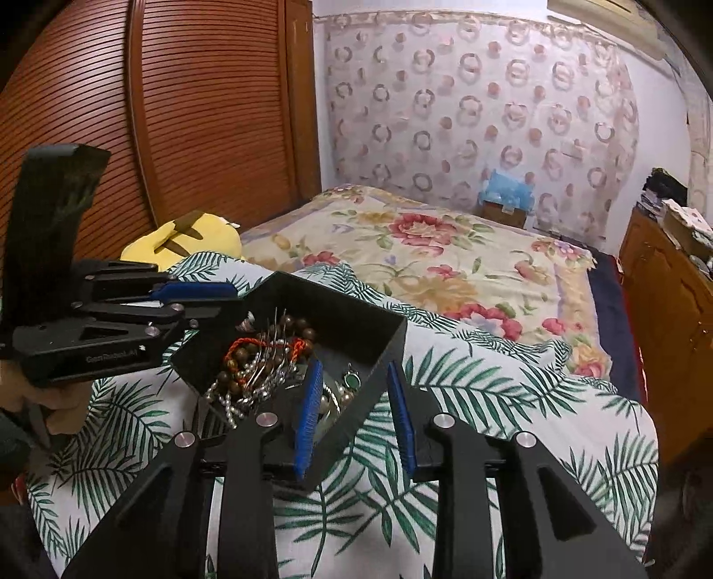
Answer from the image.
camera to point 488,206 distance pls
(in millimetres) approx. 1528 millimetres
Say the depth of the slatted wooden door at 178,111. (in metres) approx. 0.61 metres
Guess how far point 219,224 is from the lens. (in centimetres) approx. 66 centimetres
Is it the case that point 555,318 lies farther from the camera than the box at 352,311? yes
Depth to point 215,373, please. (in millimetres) approx. 204 millimetres
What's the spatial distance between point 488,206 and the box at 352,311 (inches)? approx. 66 inches
